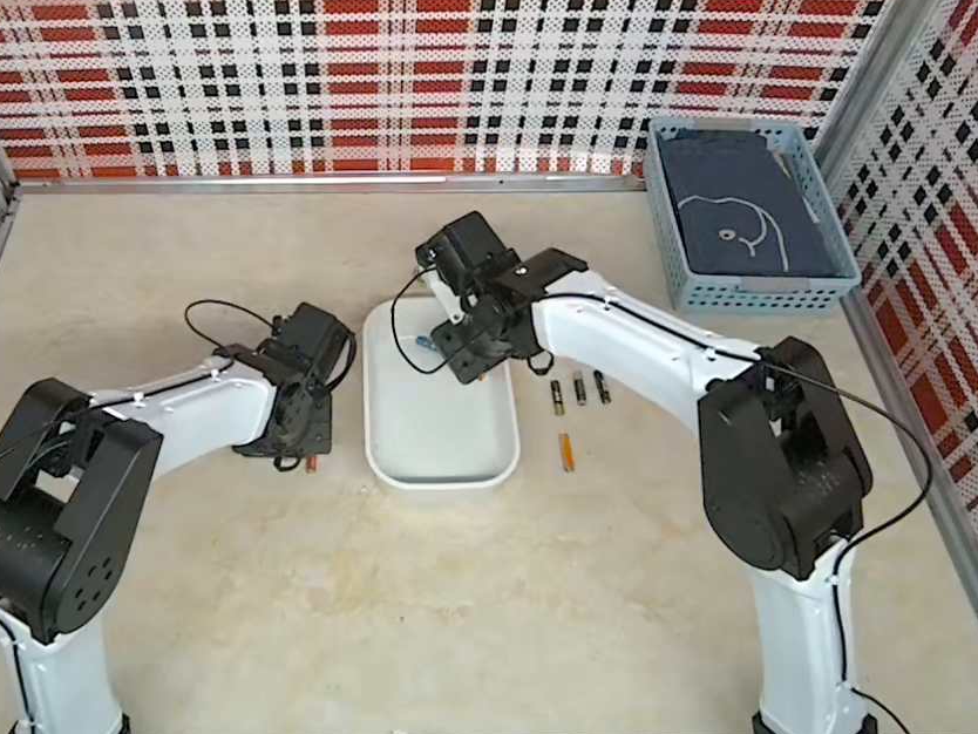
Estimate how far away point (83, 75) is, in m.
1.141
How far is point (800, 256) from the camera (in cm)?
105.2
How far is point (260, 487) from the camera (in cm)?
94.6
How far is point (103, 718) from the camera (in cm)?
63.9
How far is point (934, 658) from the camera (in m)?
0.839
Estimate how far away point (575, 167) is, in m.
1.280
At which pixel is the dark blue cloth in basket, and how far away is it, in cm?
(739, 209), 108.5 cm
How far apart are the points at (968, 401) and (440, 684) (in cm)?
67.0
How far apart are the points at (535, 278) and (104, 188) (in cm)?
78.8
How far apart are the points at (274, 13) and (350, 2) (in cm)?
9.6
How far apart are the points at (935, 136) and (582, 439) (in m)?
0.555
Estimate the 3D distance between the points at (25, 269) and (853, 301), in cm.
111.5
